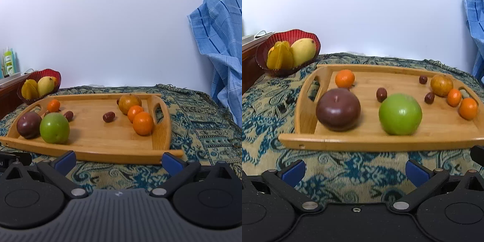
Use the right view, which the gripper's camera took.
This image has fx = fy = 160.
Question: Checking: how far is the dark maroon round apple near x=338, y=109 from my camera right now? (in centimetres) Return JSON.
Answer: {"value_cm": 20.4}

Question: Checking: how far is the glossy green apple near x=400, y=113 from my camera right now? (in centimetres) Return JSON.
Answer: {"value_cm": 18.8}

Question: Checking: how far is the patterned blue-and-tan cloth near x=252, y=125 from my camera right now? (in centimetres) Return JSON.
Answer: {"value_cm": 24.8}

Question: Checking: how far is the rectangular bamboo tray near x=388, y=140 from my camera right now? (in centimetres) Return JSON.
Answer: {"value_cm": 19.2}

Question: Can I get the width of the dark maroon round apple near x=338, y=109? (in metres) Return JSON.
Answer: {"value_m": 0.064}

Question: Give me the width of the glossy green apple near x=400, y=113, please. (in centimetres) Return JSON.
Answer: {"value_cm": 5.9}

